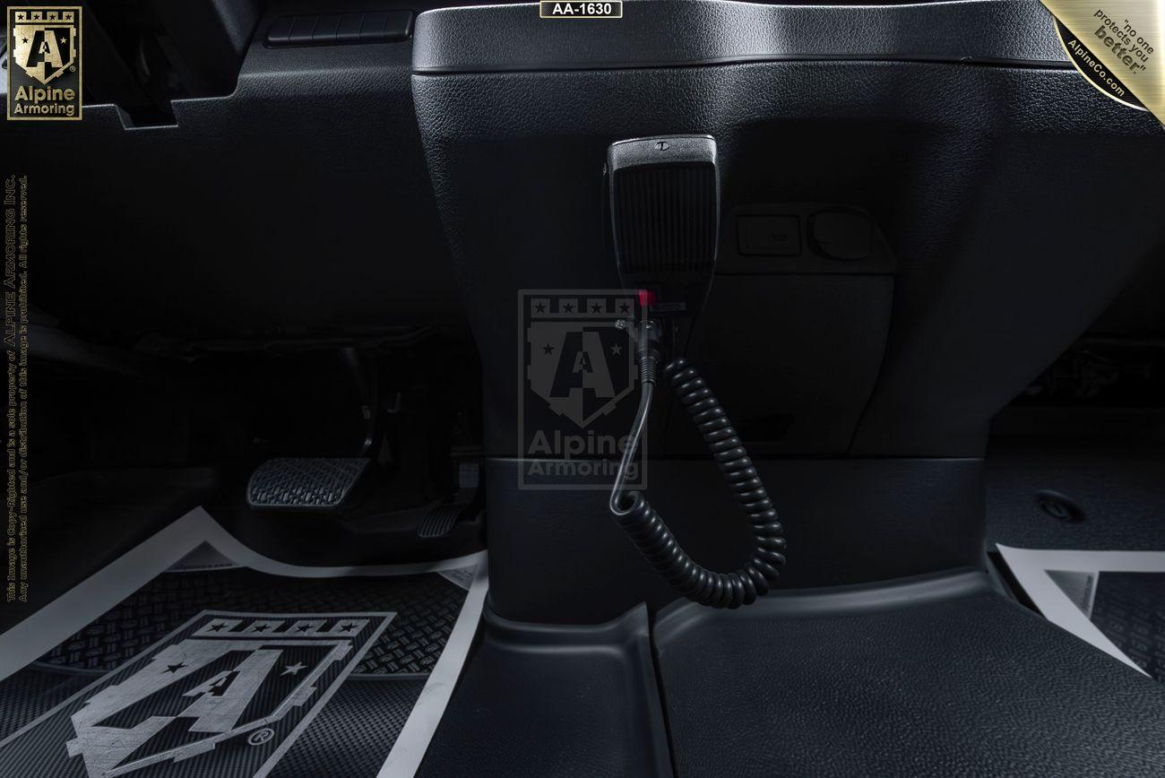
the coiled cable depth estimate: 398 millimeters.
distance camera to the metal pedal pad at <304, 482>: 675 millimeters.
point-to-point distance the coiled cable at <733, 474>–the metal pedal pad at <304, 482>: 469 millimeters.
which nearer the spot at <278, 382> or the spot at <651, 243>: The spot at <651, 243>.
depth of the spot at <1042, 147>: 385 millimeters.
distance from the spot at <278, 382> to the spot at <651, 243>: 642 millimeters.
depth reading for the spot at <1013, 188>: 397 millimeters.
